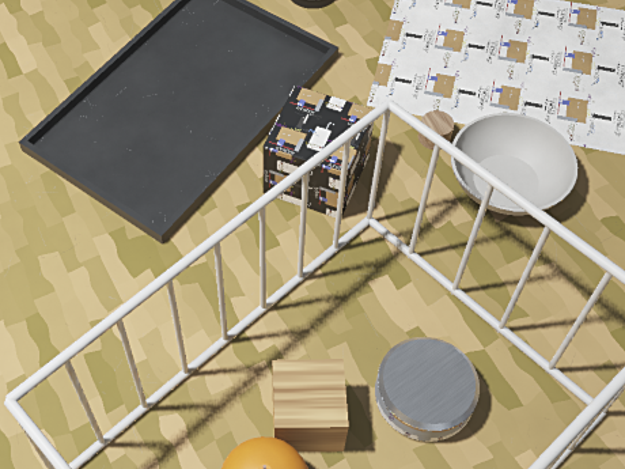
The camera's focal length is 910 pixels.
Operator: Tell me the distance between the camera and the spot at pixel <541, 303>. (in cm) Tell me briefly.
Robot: Depth: 87.4 centimeters.
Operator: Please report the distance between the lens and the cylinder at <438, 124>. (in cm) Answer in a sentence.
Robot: It's 95.2 centimeters away.
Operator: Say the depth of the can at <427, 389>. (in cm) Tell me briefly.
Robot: About 78.5 centimeters from the camera.
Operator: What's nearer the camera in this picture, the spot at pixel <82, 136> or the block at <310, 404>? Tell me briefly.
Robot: The block at <310, 404>.
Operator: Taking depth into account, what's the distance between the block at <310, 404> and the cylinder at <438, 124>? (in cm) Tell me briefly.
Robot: Around 34.9 centimeters, point to point.
